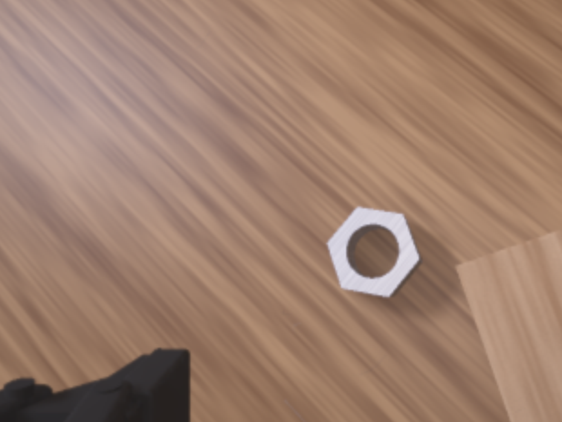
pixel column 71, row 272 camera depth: 23 centimetres.
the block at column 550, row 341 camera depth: 15 centimetres.
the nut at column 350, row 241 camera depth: 18 centimetres.
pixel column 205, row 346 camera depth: 20 centimetres.
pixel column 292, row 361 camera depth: 19 centimetres.
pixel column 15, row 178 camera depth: 24 centimetres.
